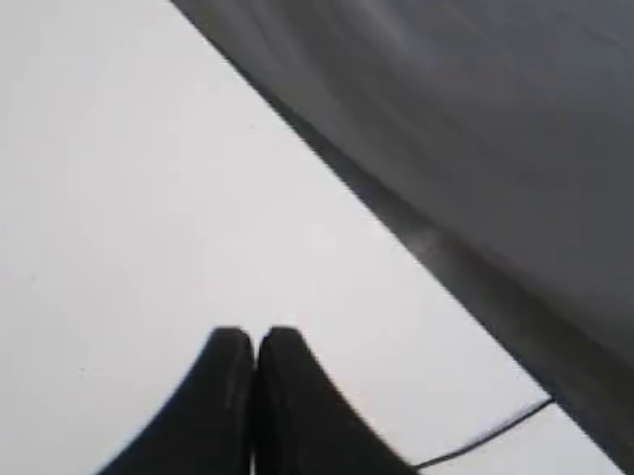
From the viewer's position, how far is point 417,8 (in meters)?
1.106

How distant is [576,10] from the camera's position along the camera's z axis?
0.971 metres

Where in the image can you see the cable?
[481,438]

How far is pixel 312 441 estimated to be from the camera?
0.083m

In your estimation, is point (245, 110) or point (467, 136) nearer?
point (245, 110)

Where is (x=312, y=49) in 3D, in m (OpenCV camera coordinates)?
(-0.006, -0.292, 1.221)

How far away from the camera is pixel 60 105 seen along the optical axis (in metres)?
0.568

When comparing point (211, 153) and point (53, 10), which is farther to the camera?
point (53, 10)

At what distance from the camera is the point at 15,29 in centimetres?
59.5

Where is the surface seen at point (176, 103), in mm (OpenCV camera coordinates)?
(-107, -102, 592)

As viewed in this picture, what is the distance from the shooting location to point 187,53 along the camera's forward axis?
0.621 meters

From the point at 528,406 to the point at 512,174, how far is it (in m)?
0.652

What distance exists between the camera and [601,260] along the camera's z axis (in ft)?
3.572

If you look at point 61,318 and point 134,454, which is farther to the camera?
point 61,318

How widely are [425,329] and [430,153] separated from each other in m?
0.677

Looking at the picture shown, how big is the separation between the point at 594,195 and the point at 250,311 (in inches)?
27.11

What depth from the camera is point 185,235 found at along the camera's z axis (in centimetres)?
53.4

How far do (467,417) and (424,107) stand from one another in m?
0.692
